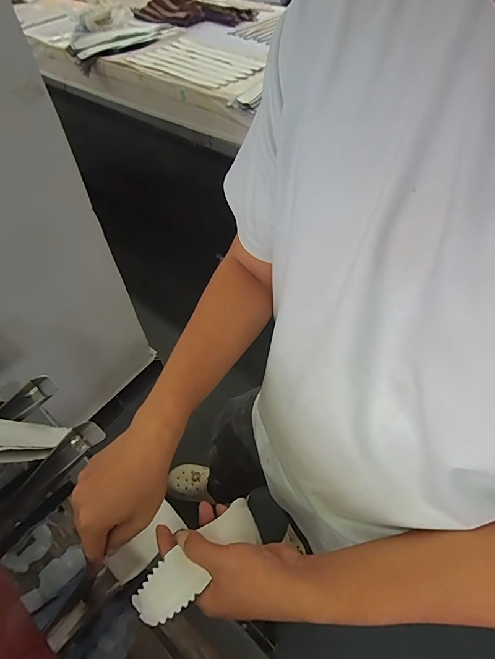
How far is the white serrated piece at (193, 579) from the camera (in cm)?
35.5
